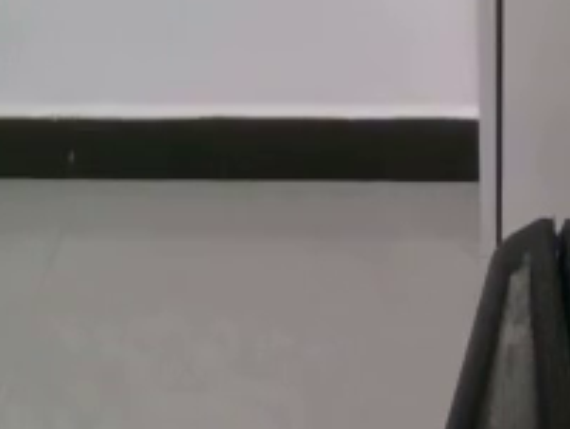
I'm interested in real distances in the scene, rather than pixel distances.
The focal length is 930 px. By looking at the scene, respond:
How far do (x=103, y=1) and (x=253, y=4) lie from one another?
105mm

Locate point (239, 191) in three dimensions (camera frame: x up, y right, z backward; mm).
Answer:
(17, -34, -772)

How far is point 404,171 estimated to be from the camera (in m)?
0.740

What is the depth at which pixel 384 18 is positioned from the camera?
0.661m

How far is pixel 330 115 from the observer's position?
28.57 inches

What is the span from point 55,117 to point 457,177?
1.027ft

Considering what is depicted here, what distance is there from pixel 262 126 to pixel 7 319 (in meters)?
0.234

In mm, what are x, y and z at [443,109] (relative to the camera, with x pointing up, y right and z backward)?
(80, 121, -704)

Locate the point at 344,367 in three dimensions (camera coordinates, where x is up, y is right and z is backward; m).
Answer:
(-0.107, 0.041, -0.646)

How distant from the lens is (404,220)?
2.370ft

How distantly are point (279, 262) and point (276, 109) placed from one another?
11.7cm

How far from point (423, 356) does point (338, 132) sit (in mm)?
192

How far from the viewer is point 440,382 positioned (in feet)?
2.040

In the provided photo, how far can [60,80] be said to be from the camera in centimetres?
74.8

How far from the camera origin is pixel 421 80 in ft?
2.268

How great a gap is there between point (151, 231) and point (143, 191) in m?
0.045

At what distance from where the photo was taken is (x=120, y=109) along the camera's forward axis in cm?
75.5

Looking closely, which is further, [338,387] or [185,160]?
[185,160]

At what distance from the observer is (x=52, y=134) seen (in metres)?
0.774
